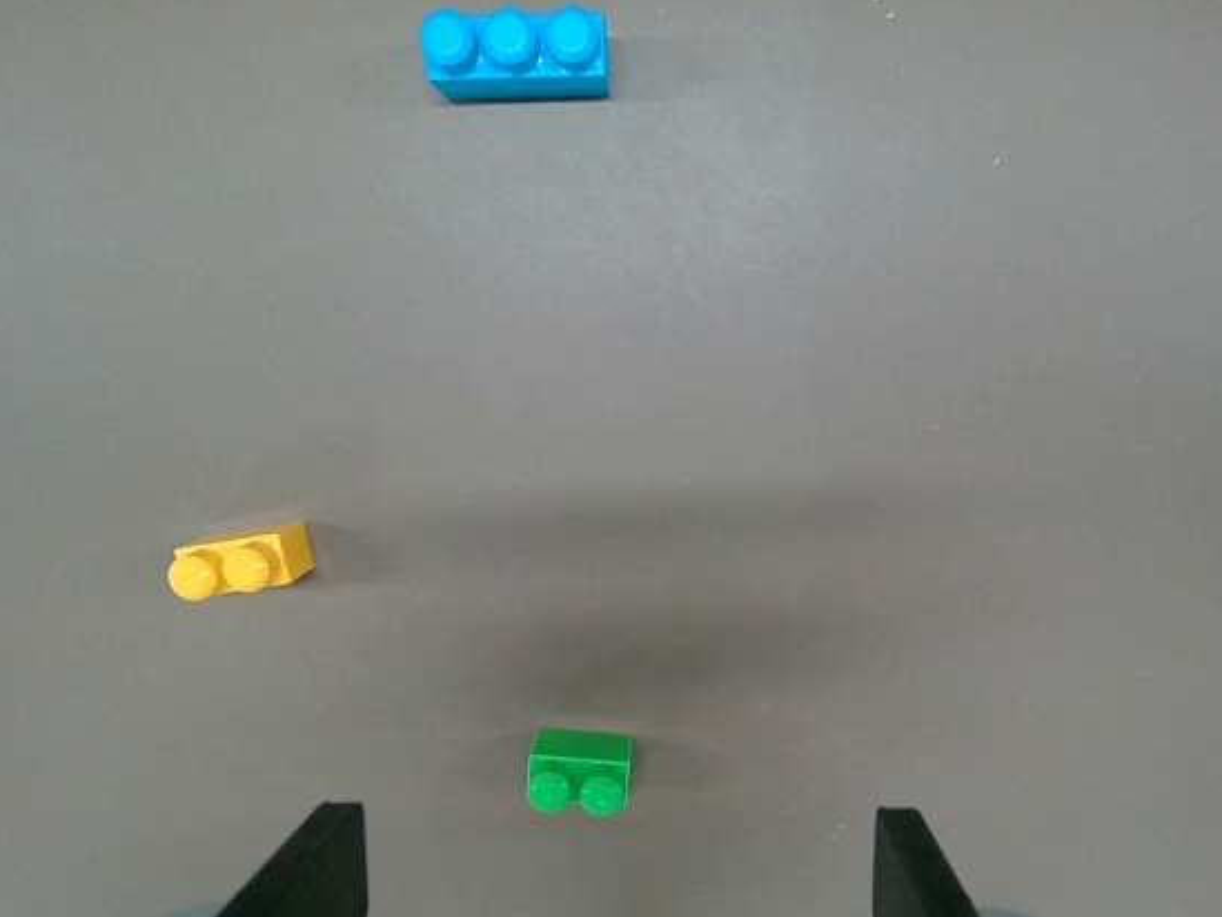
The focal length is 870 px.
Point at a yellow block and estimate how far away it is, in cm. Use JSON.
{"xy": [243, 561], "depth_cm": 48.6}
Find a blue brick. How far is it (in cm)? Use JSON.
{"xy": [510, 54], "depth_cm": 43.7}
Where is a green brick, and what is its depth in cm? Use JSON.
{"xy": [575, 766], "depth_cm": 52.8}
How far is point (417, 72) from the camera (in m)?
0.48
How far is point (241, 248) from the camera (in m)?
0.50
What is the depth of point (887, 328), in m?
0.52
